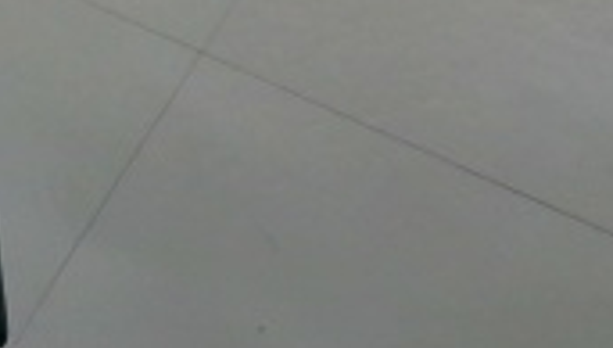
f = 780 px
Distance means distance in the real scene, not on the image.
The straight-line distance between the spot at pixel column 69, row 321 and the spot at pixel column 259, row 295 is 4.7 cm.
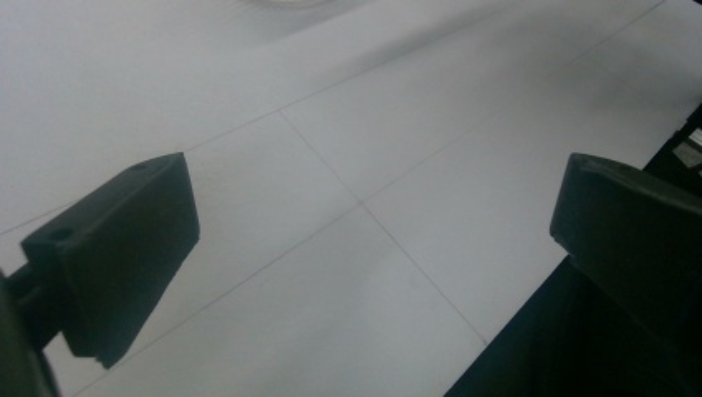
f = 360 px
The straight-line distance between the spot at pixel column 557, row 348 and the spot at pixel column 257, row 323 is 16.6 cm.
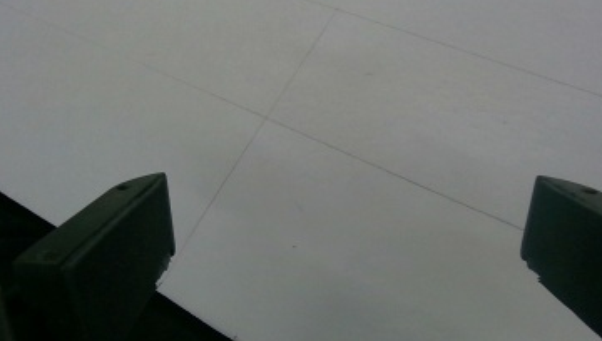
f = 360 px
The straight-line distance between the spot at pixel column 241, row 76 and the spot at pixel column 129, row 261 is 17.2 cm.
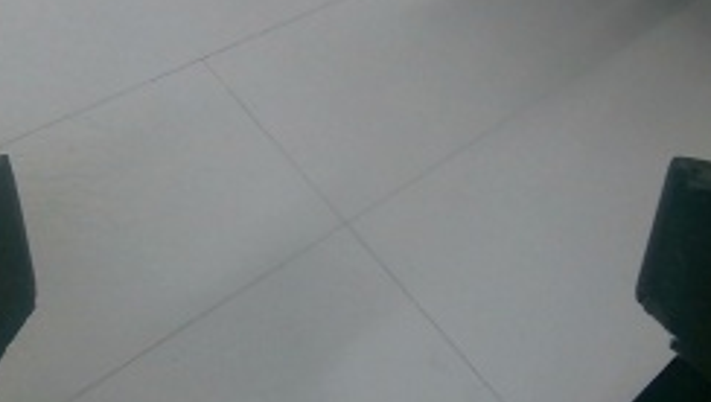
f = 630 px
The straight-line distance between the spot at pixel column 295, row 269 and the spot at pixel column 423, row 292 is 4.6 cm.
